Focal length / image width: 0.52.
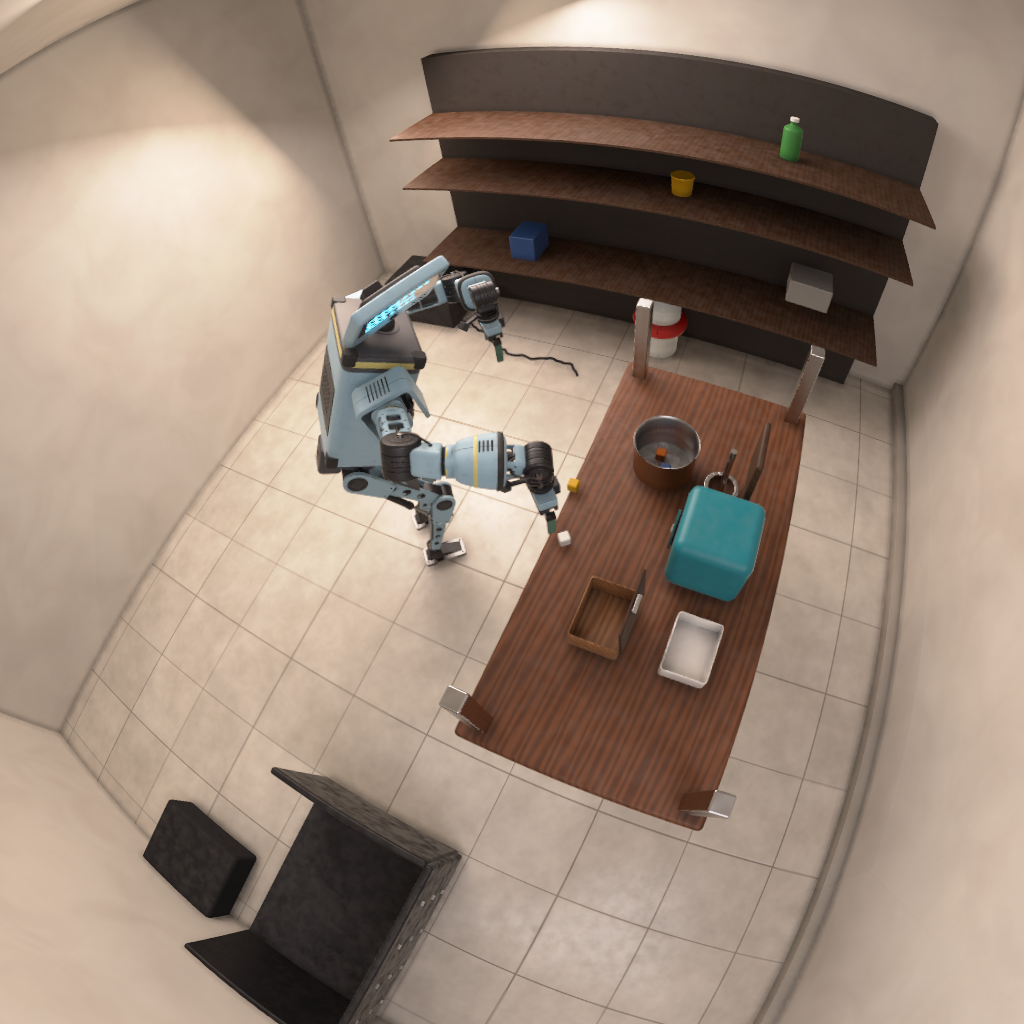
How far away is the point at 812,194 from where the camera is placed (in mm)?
1927

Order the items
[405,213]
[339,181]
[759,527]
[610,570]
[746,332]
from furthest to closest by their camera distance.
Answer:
[405,213], [339,181], [746,332], [610,570], [759,527]

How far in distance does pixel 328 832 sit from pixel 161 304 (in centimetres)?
267.0

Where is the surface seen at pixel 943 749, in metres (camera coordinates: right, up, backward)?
(1.406, -0.774, -1.206)

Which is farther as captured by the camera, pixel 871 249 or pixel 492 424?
pixel 492 424

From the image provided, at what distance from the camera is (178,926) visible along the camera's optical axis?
131.1 cm

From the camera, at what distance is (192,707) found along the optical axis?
2.193m

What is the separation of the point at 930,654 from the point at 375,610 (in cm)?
237.9

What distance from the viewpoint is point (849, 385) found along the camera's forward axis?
8.951 ft

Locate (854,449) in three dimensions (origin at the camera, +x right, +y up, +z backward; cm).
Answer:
(188.4, 34.4, -249.5)

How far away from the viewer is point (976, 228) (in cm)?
161.8

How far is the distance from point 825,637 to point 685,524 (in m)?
1.299

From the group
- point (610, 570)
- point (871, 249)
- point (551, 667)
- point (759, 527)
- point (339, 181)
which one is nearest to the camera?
point (759, 527)

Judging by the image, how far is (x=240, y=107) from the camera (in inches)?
81.38

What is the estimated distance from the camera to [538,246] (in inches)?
105.70

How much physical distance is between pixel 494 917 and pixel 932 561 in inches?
90.34

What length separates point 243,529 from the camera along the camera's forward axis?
106.59 inches

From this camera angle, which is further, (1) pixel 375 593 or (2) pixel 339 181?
(2) pixel 339 181

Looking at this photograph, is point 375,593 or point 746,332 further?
point 746,332

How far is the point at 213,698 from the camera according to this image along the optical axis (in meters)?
2.211

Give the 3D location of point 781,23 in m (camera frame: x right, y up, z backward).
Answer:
(1.153, 2.090, -1.372)

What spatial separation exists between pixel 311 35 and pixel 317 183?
3.405ft

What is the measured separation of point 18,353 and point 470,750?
265.9 cm
